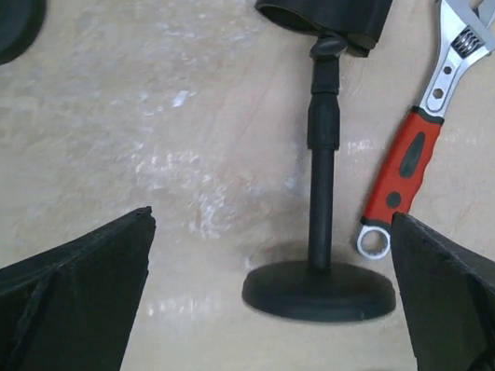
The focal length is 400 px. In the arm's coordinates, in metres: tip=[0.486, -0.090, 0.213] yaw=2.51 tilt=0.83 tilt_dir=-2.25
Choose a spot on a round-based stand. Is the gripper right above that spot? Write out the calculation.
Round-based stand: pixel (347, 294)
Going straight down, the gripper lands at: (271, 178)
Error right in the picture ≈ 0.049 m
Error up in the picture ≈ -0.068 m
Picture right, in the arm's axes = (cos(yaw), sin(yaw)) = (cos(2.51), sin(2.51)) = (-0.807, 0.590)
Picture up, in the arm's axes = (-sin(yaw), cos(yaw)) = (-0.590, -0.807)
Move = error right · picture right + error up · picture up = 0.049 · (-0.807, 0.590) + (-0.068) · (-0.590, -0.807) = (0.001, 0.084) m
Goal = tip + move = (0.486, -0.090) + (0.001, 0.084) = (0.487, -0.006) m
Distance to move = √(0.001² + 0.084²) = 0.084 m
Lined up (within 0.02 m)? 0.084 ≥ 0.02, so no
